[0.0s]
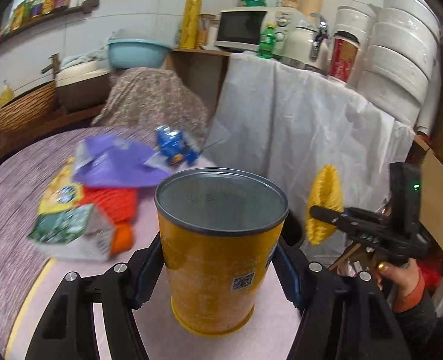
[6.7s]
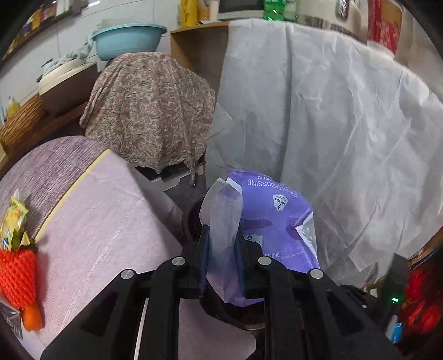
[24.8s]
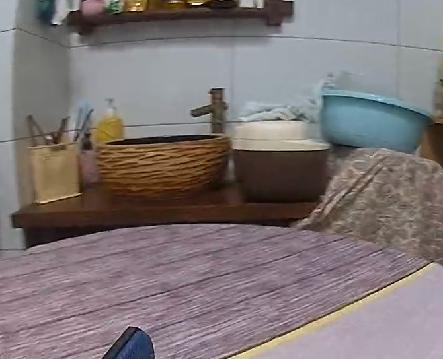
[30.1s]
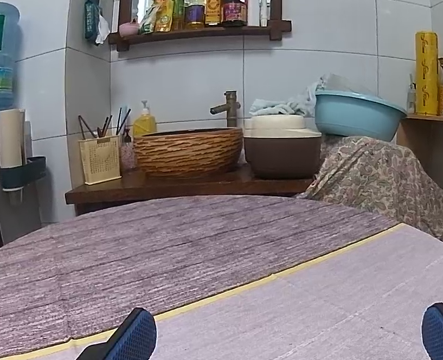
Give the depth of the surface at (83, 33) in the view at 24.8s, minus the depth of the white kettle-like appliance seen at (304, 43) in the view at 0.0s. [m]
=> 0.886 metres
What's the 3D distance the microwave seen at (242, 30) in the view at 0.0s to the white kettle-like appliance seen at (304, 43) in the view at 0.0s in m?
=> 0.373 metres
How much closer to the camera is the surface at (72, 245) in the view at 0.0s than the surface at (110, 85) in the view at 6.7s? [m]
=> 0.304 metres
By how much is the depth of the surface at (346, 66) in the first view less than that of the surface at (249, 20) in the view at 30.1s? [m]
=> 0.856 metres
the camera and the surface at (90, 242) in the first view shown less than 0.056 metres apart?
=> no
